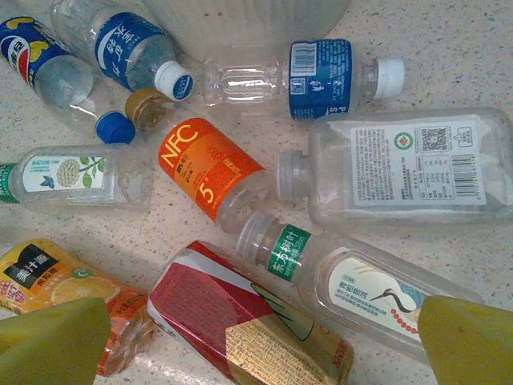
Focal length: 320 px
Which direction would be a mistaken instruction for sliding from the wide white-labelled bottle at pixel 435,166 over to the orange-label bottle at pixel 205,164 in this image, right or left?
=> right
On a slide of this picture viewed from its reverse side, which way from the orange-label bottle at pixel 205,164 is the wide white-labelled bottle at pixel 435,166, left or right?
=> left
